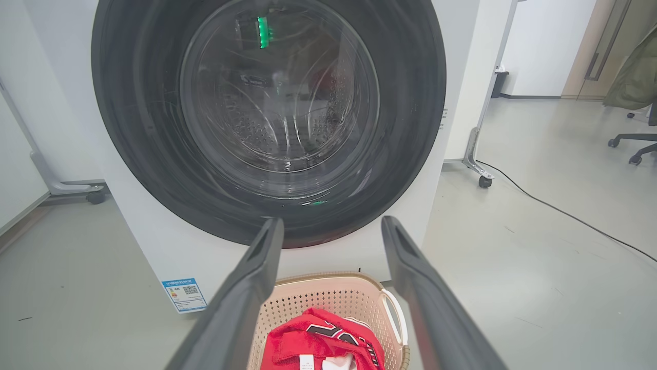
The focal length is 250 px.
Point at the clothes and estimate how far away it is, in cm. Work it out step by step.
Pixel: (308, 339)
Edges: (266, 338), (377, 338)
Size in pixels = 377 - 266 = 111 px
Real size ≈ 19.8 cm
Distance from the camera = focal length × real size / size in pixels = 250 × 19.8 / 111 = 44.6 cm
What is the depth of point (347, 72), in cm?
39.6
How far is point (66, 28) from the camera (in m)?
0.28
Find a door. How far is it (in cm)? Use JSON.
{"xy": [410, 129], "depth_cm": 39.2}
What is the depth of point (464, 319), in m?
0.06
